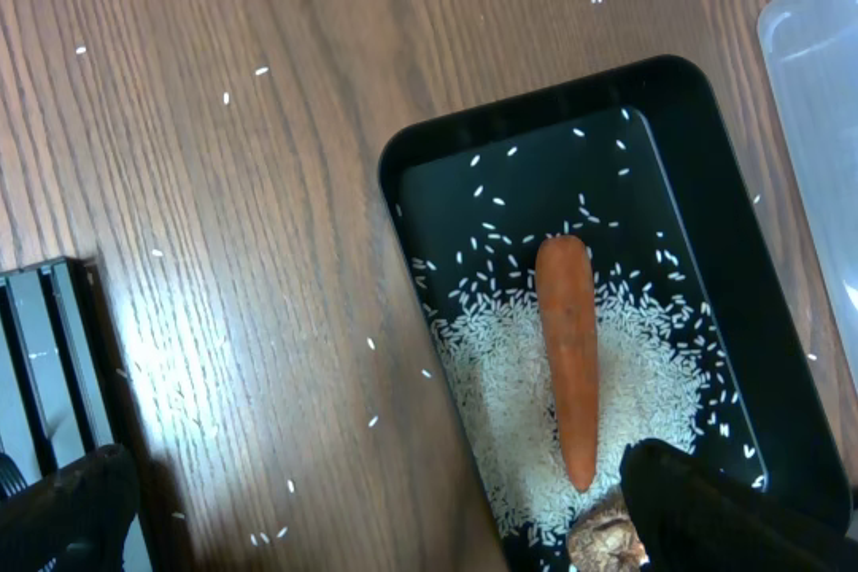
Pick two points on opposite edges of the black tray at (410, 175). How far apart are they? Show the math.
True size ≈ 17.9 cm
Edges: (448, 386), (774, 274)
Size in the image = √((774 − 448)² + (386 − 274)²) = 345 px
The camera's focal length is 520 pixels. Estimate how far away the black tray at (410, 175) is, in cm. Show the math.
Depth = focal length × true size ÷ size in the image = 520 × 17.9 ÷ 345 = 27.0 cm
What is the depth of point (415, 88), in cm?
28.5
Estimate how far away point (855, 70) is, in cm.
31.0
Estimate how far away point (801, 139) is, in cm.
31.0
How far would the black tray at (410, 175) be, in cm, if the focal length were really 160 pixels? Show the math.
Depth = focal length × true size ÷ size in the image = 160 × 17.9 ÷ 345 = 8.3 cm
